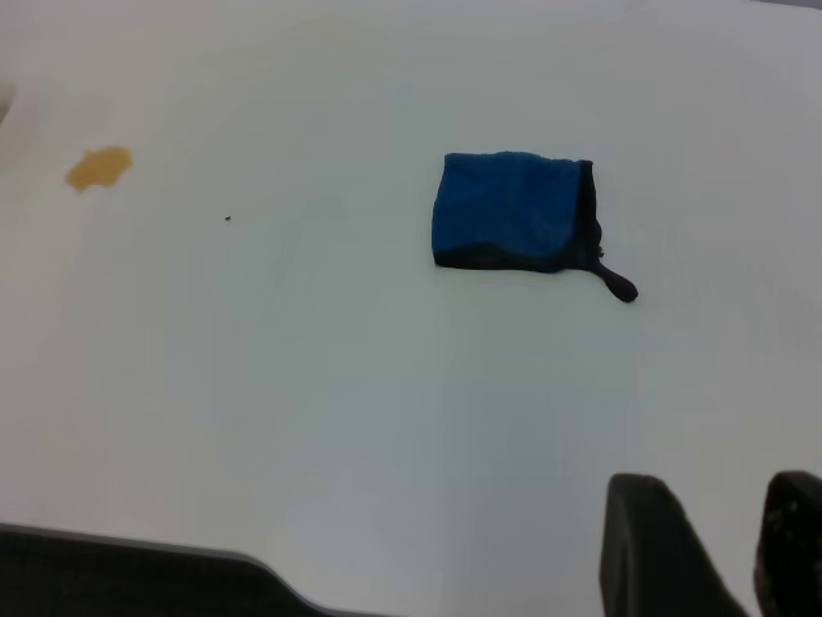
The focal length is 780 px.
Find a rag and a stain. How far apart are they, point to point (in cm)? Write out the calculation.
Rag: at (514, 212), depth ≈ 58.6 cm
Stain: at (99, 166), depth ≈ 62.2 cm
Difference across the image ≈ 32.6 cm
Depth difference = 62.2 − 58.6 = 3.6 cm
Straight-line distance = √(difference across the image² + depth difference²) = √(32.6² + 3.6²) = 32.8 cm
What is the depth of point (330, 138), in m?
0.644
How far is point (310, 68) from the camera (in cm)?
68.8
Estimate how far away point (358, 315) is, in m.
0.553
